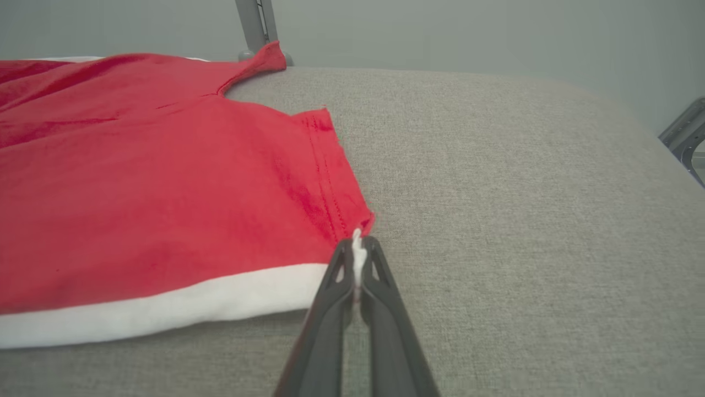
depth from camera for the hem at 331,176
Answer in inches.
6.7 inches
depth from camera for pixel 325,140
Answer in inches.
7.6 inches
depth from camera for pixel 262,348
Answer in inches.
4.7 inches
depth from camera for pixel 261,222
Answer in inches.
5.8 inches
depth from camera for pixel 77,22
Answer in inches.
19.5 inches
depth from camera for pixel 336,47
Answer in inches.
21.1 inches
